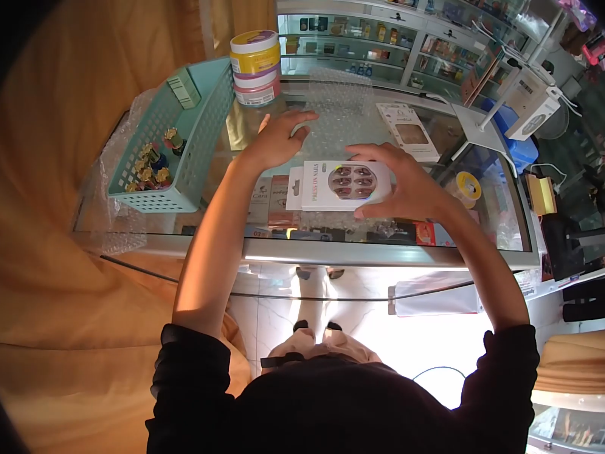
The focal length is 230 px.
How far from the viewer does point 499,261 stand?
207 millimetres

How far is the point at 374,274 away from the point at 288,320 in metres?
0.554

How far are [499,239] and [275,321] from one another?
3.715ft

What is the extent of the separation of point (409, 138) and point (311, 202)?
0.210 metres

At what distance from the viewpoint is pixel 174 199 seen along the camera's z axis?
0.865ft

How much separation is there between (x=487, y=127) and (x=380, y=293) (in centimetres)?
111.0

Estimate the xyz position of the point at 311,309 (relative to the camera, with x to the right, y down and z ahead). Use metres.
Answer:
(0.047, 0.462, 1.241)

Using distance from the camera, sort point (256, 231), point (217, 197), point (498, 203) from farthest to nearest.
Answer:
point (498, 203), point (256, 231), point (217, 197)

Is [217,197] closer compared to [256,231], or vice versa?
[217,197]

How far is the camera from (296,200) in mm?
311

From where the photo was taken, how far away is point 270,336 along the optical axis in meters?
1.173

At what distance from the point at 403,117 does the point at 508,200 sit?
0.358m

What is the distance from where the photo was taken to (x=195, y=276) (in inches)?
9.16

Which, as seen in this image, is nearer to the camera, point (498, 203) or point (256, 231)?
point (256, 231)

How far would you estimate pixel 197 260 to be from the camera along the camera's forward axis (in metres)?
0.238

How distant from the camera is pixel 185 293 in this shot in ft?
0.752

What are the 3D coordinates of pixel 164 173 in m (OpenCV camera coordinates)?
(-0.187, -0.074, 0.268)

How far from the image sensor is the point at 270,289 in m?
1.265

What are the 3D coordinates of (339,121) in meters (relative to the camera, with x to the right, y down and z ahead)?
(0.059, -0.179, 0.360)

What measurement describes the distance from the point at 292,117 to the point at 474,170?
1.726ft

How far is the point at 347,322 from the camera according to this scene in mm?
1208

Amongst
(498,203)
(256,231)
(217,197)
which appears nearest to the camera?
(217,197)
